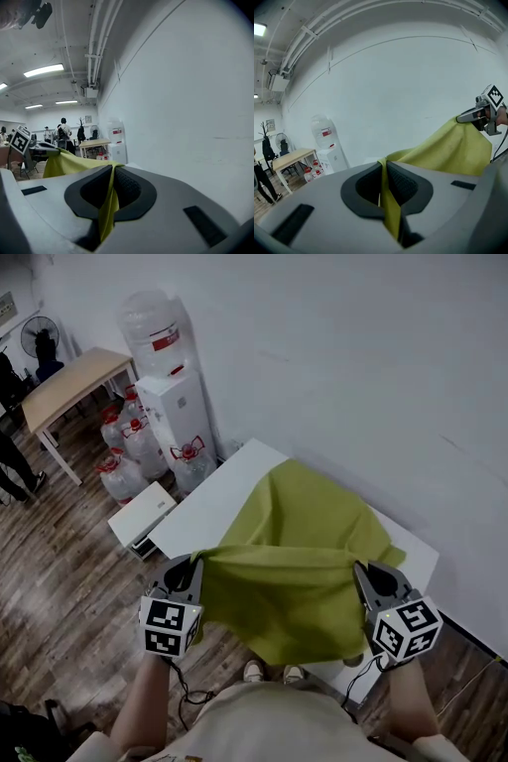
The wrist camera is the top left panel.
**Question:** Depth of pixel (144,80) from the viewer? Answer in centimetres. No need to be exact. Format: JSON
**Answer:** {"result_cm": 80}

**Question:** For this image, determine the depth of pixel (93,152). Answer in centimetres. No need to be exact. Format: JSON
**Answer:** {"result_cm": 331}

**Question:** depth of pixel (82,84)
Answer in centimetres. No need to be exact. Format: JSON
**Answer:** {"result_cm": 267}

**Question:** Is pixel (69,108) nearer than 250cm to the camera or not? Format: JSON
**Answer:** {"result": false}

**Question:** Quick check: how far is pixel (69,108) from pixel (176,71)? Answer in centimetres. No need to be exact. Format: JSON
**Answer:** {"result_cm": 538}

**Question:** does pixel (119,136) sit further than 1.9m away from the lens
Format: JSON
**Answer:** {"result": false}

